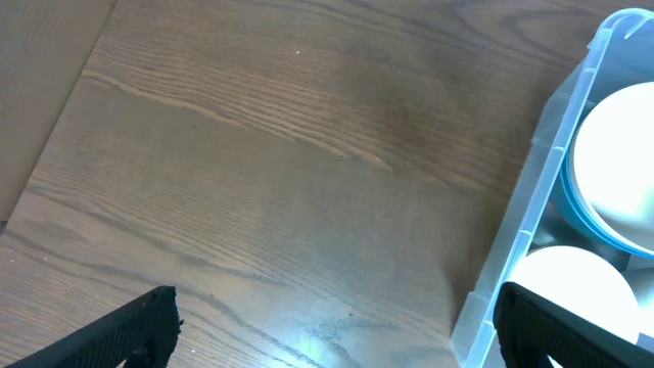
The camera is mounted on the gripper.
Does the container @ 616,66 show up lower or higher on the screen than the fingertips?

higher

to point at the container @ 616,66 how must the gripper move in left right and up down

12.3 inches to the right, 1.2 inches up

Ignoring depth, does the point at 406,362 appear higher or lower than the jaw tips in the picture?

lower

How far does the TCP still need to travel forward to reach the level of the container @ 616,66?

12.1 inches

